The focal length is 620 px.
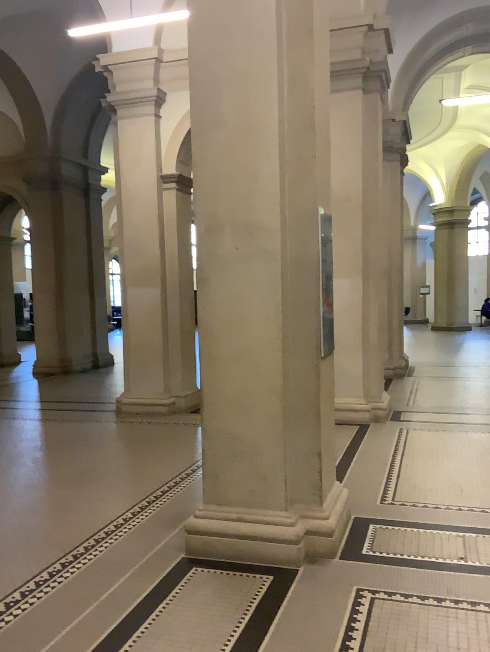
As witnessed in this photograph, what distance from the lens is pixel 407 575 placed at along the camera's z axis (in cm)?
335

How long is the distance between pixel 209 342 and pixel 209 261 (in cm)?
49

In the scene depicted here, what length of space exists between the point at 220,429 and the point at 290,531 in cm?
72

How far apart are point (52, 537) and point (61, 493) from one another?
32.4 inches

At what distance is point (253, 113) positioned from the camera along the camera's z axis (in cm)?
357

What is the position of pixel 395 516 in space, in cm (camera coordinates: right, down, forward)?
(102, 129, 415)

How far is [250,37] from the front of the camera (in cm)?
355

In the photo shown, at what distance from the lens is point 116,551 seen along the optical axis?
3733 mm

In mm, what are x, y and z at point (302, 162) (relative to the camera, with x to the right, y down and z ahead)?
(337, -958, 3636)

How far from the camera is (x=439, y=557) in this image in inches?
140

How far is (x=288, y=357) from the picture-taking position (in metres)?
3.69

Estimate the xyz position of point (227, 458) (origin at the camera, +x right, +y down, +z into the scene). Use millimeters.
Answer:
(-109, 808, 3743)

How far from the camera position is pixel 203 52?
144 inches

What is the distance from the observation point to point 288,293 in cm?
366

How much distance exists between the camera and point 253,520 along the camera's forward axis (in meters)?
3.69

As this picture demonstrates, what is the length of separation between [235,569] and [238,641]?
719 mm

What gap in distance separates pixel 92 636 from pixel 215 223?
2.26 metres

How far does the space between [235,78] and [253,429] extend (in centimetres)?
206
